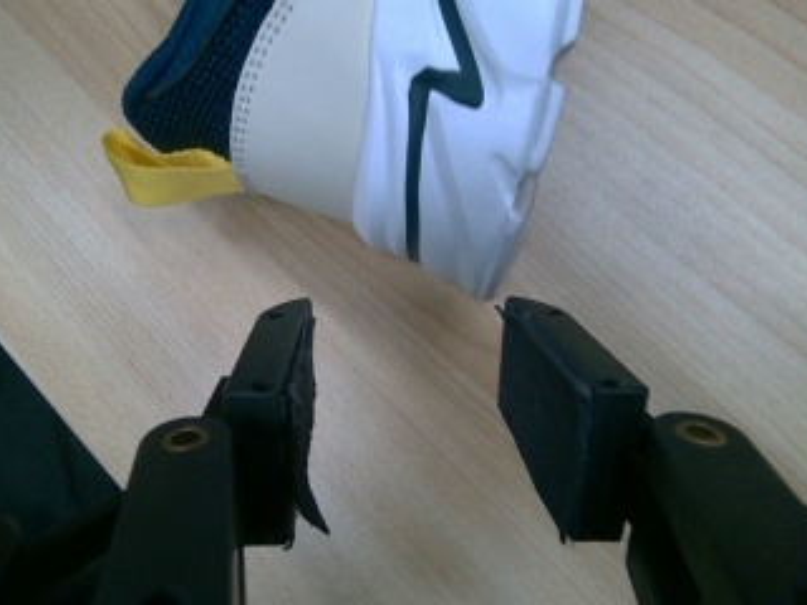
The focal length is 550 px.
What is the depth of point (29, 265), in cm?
18.8
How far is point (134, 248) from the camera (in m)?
0.18
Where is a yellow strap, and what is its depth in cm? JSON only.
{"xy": [187, 175], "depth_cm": 13.7}
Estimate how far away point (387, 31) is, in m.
0.10
